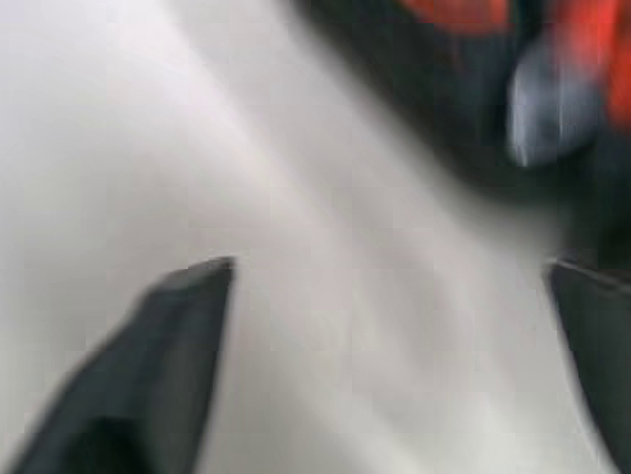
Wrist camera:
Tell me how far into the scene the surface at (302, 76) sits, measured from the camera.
15.9 cm
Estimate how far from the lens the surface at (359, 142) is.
15.5 cm
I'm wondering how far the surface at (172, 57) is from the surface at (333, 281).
8.1 cm
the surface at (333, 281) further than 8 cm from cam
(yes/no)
yes
